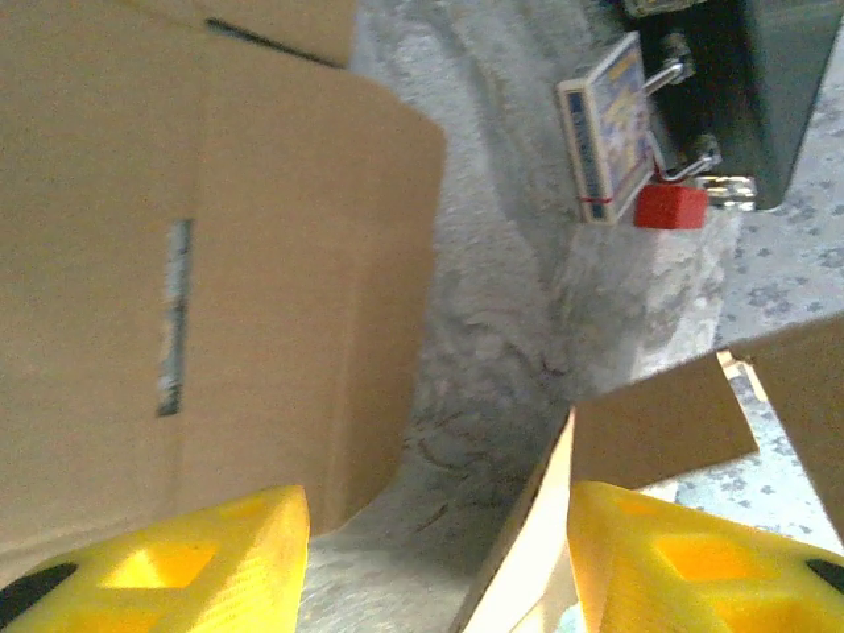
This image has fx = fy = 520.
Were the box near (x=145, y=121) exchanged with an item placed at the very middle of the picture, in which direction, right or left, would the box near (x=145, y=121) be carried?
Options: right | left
right
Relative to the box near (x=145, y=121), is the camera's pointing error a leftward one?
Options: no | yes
no
